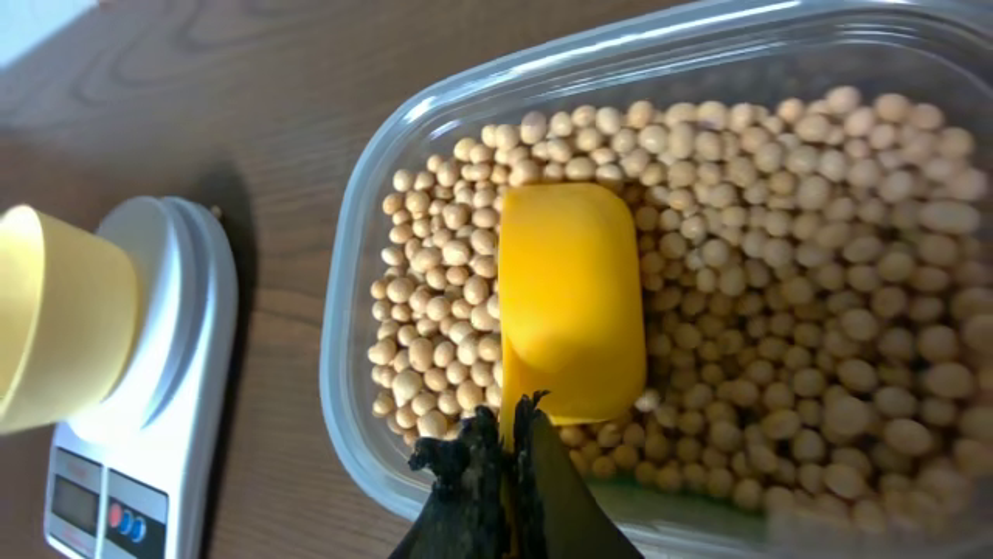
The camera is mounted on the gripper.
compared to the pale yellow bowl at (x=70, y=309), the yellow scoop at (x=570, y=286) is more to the right in this shot.
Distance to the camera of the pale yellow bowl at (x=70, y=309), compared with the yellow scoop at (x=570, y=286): farther.
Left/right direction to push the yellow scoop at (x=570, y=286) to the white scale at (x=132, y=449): left.
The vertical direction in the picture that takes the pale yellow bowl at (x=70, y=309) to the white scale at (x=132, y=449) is down.
